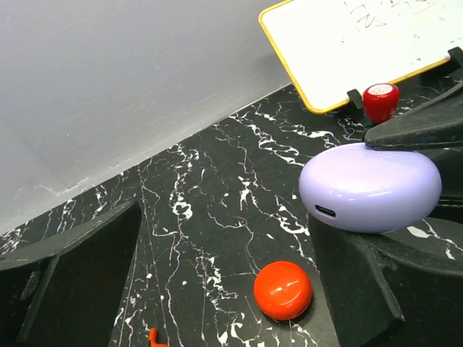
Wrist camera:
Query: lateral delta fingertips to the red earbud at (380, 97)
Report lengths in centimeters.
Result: 16.0 cm right
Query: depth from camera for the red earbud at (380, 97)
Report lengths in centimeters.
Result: around 29.2 cm
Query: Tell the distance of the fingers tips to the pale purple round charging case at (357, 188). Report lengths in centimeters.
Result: around 7.3 cm
